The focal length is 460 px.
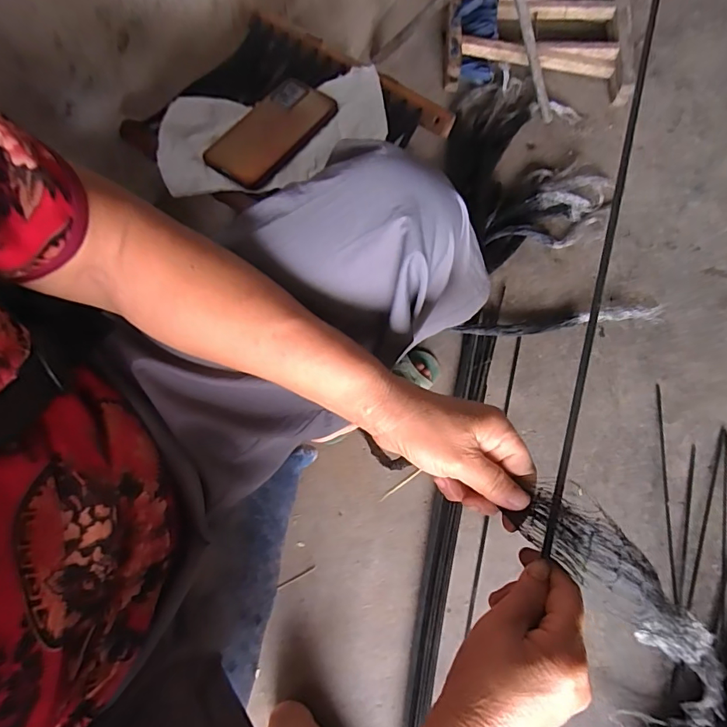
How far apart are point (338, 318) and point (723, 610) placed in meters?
0.722

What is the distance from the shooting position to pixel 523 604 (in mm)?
262

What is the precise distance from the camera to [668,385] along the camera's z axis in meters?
0.734

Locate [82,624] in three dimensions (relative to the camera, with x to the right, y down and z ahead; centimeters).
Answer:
(-15.9, 15.0, 26.6)

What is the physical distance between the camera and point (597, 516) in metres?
0.280

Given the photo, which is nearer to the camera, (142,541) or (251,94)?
(142,541)

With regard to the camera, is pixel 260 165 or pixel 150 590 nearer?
pixel 150 590

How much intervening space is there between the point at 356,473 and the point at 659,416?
50.2 centimetres

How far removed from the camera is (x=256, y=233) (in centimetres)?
34.8

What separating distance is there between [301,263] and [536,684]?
0.963 ft

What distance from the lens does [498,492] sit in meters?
0.294

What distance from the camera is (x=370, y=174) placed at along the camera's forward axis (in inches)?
12.61

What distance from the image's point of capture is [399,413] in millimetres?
293

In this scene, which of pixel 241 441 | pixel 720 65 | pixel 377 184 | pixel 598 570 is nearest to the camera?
pixel 598 570

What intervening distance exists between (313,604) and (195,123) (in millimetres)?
636

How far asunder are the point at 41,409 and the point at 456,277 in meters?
0.321

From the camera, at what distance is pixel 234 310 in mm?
309

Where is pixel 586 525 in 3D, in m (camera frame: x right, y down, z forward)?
(0.143, 0.104, 0.279)

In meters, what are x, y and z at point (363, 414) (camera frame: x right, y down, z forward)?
(0.001, 0.036, 0.307)

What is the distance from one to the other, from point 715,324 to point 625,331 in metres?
0.163

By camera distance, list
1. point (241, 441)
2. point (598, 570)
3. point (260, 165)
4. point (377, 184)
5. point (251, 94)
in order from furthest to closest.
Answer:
1. point (251, 94)
2. point (260, 165)
3. point (241, 441)
4. point (377, 184)
5. point (598, 570)

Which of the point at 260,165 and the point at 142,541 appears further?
the point at 260,165

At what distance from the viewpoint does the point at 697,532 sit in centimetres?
64.3
